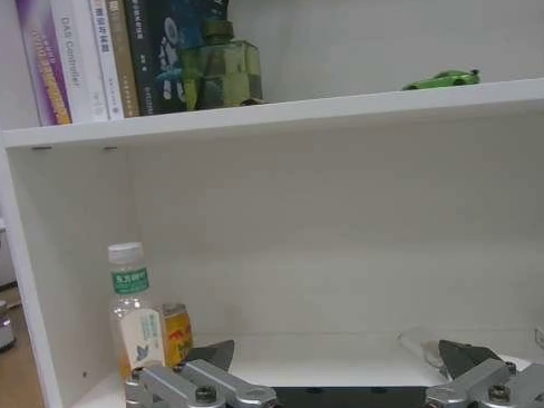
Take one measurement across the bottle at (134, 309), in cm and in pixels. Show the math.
Physical span ~ 5.1 cm
Endpoints: (111, 313), (154, 306)
Span in pixels = sqrt((154 - 111)**2 + (313 - 306)**2) = 44 px
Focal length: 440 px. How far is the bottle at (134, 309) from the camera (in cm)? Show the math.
Distance = focal length * physical span / span in pixels = 440 * 5.1 / 44 = 51.0 cm
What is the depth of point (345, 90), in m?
0.642
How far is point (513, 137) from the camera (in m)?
0.619
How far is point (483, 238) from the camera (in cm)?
65.6
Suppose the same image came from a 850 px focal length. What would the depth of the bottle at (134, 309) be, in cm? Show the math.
Distance = focal length * physical span / span in pixels = 850 * 5.1 / 44 = 98.5 cm
